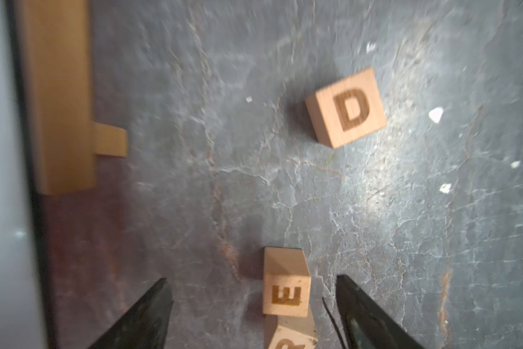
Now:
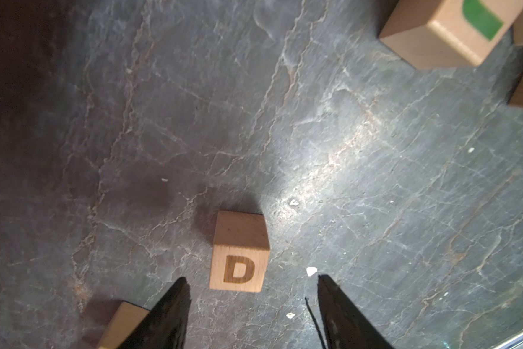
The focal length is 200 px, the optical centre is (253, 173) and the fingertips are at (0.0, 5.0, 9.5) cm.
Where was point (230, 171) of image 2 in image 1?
[295, 55]
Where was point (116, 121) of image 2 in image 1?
[199, 72]
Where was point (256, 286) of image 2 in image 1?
[380, 119]
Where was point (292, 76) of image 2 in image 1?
out of view
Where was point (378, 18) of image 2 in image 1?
out of view
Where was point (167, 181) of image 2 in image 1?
[251, 99]
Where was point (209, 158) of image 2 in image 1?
[274, 56]
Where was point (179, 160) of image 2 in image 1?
[253, 74]
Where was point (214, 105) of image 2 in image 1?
[257, 7]
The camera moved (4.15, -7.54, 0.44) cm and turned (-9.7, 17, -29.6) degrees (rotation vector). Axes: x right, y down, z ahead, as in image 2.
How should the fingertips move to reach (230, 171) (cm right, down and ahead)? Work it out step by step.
In image 1: (295, 55)
Lens distortion: small
With the camera's turn undone = (295, 55) rotated by (9.7, -17, 29.6) degrees = (303, 39)
Parallax in y = 39 - 171 = -132 px
Pixels from centre = 39 - 173 = -134 px
Depth = (focal length × move down - pixels from centre × move ahead) / parallax = (200 × (-7.54) - (-134) × 0.44) / (-132) = (-1508 - (-58.96)) / (-132) = -1449.04 / (-132) = 11.0 cm
Right of the camera = (x - centre x) × depth / focal length = (230 - 253) × 11.0 / 200 = -1.3 cm
Down from the camera = (y - centre y) × depth / focal length = (171 - 173) × 11.0 / 200 = -0.1 cm
Offset = (right, down, depth) - fingertips = (-1.3, -0.1, 11.0) - (0.0, 5.0, 9.5) = (-1.3, -5.1, 1.5) cm
Would the fingertips close on that exact spot? no
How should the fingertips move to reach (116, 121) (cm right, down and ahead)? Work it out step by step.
In image 1: (199, 72)
Lens distortion: small
With the camera's turn undone = (199, 72) rotated by (9.7, -17, 29.6) degrees = (203, -21)
Parallax in y = -21 - 121 = -142 px
Pixels from centre = -21 - 173 = -194 px
Depth = (focal length × move down - pixels from centre × move ahead) / parallax = (200 × (-7.54) - (-194) × 0.44) / (-142) = (-1508 - (-85.36)) / (-142) = -1422.64 / (-142) = 10.0 cm
Right of the camera ≈ -6.9 cm
Down from the camera ≈ -2.4 cm
Offset = (right, down, depth) - fingertips = (-6.9, -2.4, 10.0) - (0.0, 5.0, 9.5) = (-6.9, -7.4, 0.5) cm
Would the fingertips close on that exact spot? no
